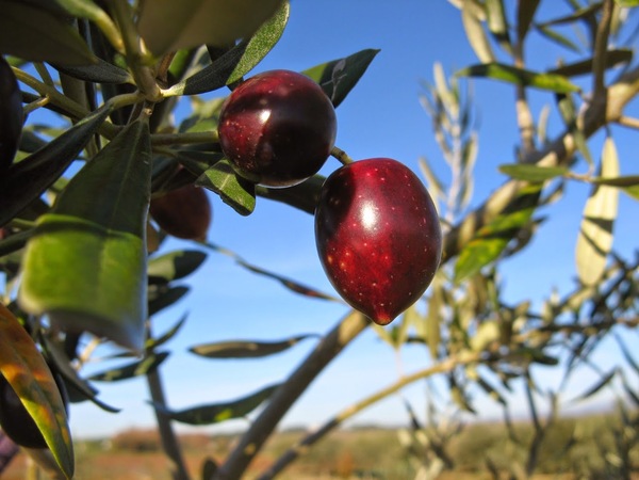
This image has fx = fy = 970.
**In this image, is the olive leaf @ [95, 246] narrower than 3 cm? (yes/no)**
yes

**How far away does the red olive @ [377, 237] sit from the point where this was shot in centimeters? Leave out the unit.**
14.7

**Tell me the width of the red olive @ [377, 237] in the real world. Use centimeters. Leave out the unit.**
1.9

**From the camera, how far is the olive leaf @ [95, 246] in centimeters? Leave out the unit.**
11.7

